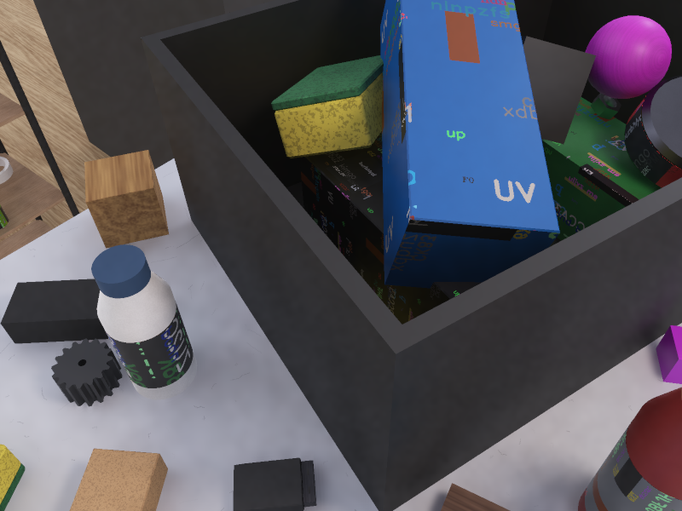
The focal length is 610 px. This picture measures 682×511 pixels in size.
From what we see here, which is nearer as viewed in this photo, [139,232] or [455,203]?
[455,203]

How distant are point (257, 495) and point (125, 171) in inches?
11.16

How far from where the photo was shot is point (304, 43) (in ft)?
1.537

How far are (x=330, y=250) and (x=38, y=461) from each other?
0.256m

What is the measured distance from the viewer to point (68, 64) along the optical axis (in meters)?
1.754

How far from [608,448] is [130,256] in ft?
1.035

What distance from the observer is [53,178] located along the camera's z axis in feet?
6.207

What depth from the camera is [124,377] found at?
16.71 inches

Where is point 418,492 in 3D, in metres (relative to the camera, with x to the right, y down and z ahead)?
(0.046, 0.142, 0.362)

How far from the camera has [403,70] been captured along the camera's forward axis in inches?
13.31

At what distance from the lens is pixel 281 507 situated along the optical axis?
1.149 feet

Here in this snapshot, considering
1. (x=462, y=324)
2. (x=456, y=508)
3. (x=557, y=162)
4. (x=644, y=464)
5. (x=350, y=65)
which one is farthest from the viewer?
(x=557, y=162)

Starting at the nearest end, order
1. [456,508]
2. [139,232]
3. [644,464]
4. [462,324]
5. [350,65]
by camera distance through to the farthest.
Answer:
[462,324] → [644,464] → [456,508] → [350,65] → [139,232]

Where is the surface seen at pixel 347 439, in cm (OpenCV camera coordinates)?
(0.4, 10.8, 35.5)

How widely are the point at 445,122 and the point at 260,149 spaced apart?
22.8 centimetres

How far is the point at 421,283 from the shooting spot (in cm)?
33.9

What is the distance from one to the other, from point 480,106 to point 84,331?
315mm

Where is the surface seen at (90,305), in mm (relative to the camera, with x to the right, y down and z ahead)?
(-181, 36, 437)

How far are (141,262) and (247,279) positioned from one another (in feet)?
0.303

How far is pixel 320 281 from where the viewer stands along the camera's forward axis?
0.277 m

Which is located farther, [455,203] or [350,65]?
[350,65]

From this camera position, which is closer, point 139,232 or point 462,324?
point 462,324

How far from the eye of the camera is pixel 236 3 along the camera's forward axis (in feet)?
3.639
